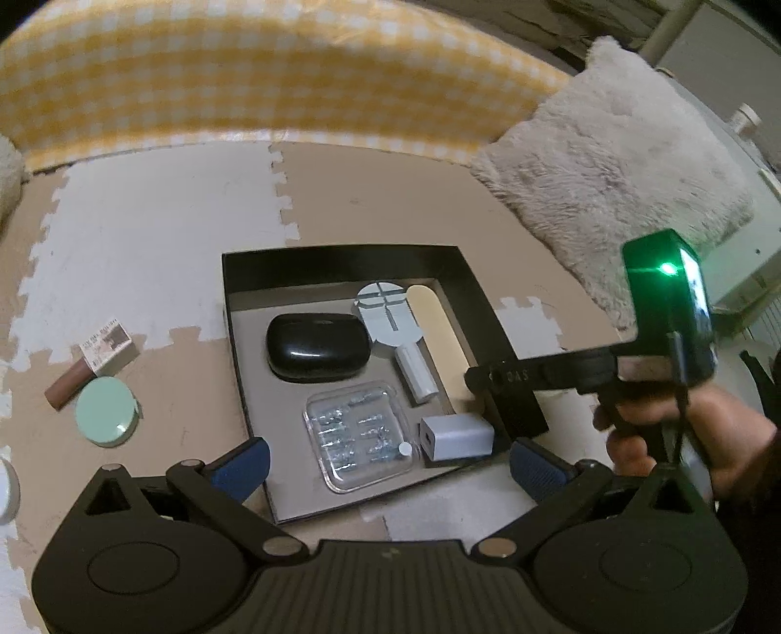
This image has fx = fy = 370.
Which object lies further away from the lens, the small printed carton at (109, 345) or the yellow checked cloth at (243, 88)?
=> yellow checked cloth
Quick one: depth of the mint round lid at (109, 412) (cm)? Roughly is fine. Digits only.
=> 20
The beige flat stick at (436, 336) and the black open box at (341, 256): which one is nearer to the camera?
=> black open box
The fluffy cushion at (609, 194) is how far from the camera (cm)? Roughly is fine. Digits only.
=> 40
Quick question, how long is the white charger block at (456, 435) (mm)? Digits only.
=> 56
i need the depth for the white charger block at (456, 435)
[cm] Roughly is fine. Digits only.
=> 25
